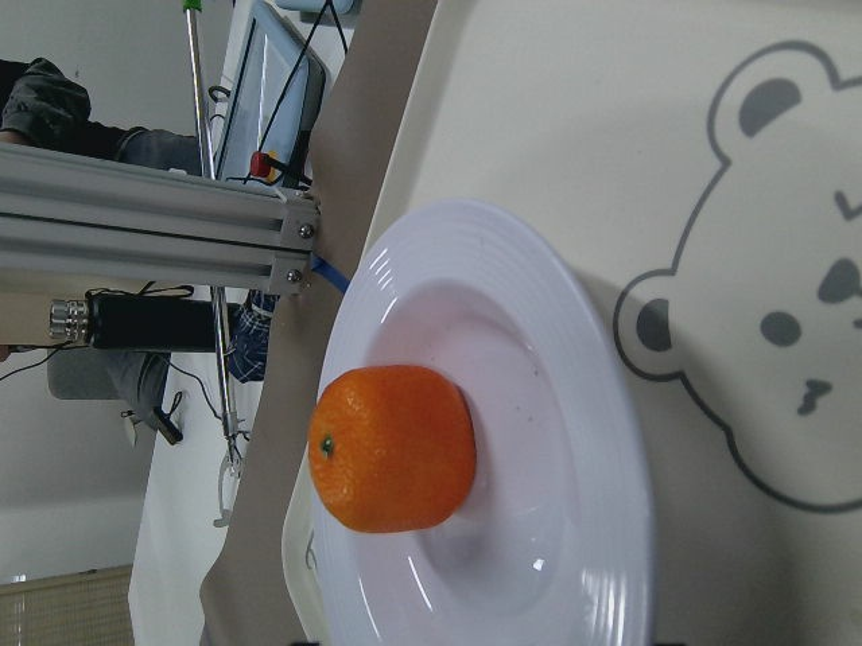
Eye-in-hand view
> Edge to edge, how wide is the orange (cm)? Just the number.
6.4
> The orange is how far from the camera (cm)? Just the number.
22.7
